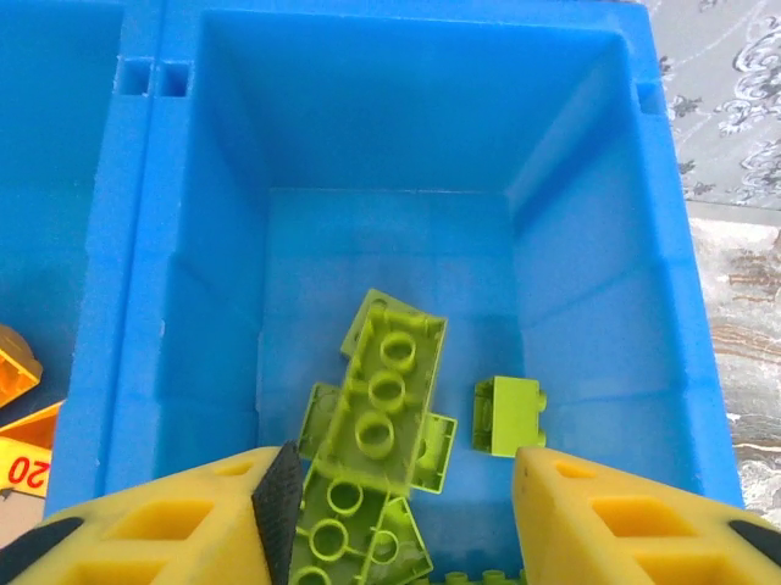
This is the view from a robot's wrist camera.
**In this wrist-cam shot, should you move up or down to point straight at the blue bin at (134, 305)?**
Up.

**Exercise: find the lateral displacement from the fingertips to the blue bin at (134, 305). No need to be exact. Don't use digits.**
Seven centimetres left.

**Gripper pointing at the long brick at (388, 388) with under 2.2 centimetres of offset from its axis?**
No.

